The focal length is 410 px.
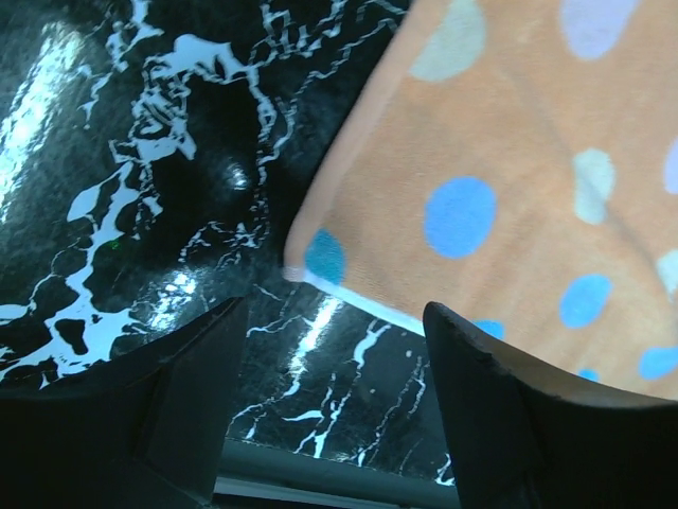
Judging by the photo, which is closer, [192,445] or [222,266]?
[192,445]

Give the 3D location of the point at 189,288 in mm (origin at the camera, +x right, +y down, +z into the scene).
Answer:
(-64, 13, 175)

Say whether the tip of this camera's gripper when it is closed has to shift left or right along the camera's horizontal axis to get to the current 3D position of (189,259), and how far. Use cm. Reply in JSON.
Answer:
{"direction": "left", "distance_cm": 6.1}

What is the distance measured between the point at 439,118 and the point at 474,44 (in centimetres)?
3.5

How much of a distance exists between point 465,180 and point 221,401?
153 millimetres

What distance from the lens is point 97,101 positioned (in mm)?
139

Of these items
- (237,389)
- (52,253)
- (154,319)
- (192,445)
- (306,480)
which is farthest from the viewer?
(306,480)

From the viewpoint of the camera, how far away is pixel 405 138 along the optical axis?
0.186m

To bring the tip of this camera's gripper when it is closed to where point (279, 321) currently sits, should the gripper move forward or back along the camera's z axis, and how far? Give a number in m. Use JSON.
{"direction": "forward", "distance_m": 0.049}

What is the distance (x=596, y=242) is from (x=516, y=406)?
9.11 inches

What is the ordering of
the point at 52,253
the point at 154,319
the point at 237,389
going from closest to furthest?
the point at 52,253, the point at 154,319, the point at 237,389

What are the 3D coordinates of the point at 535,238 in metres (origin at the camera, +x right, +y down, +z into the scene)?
(0.114, -0.012, 0.240)

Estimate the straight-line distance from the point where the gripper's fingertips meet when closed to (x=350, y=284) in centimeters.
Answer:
5.2

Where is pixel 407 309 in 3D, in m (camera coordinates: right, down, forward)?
(0.036, 0.027, 0.222)

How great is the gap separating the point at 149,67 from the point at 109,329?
0.339 feet

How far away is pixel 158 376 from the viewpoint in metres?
0.078

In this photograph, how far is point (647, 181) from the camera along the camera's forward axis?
258mm

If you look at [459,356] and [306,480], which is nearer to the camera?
[459,356]

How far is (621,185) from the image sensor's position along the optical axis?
0.819 ft

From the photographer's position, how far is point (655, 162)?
254 millimetres

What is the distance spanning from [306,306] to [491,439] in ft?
0.412

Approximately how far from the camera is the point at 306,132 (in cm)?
16.9

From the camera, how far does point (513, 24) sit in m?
0.184

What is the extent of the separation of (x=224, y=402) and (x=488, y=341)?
76mm

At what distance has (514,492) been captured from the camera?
2.96 inches

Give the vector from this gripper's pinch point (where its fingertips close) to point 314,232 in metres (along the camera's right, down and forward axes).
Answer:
(-0.010, -0.031, 0.036)

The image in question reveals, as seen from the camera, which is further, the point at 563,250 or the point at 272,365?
the point at 563,250
